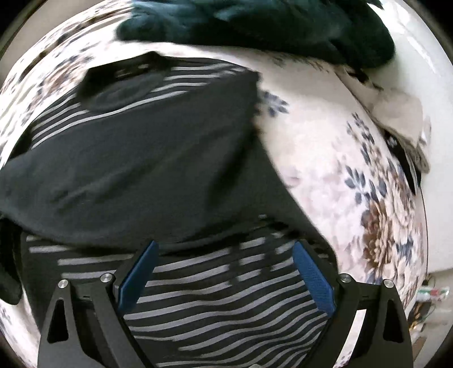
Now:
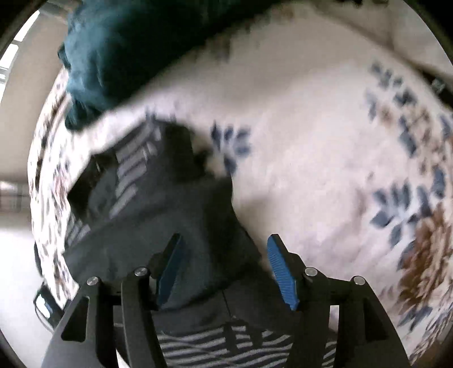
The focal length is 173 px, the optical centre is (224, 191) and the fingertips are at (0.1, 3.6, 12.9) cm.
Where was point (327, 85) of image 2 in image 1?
[329, 108]
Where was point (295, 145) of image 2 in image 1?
[310, 123]
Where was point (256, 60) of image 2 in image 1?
[296, 76]
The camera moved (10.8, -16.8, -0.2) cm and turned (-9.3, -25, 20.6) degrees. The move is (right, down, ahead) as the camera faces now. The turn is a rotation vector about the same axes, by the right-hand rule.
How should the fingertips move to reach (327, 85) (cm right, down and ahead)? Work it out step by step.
Match in image 1: (329, 108)
Lens distortion: too large to triangulate
Depth ~ 14.4 cm
Right of the camera ~ 11.8 cm
Down from the camera ~ -12.2 cm
Offset = (right, down, depth) - fingertips = (11.8, -12.2, 14.4) - (0.1, 3.6, 12.9) = (11.7, -15.8, 1.5) cm
Would closing now pinch that exact spot? no
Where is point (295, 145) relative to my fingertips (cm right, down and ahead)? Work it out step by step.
Match in image 1: (310, 123)
Lens distortion: too large to triangulate
Depth ~ 15.8 cm
Right of the camera ~ 7.0 cm
Down from the camera ~ -4.6 cm
Offset = (right, down, depth) - fingertips = (7.0, -4.6, 15.8) - (0.1, 3.6, 12.9) = (6.9, -8.2, 2.9) cm
Would closing now pinch that exact spot? no
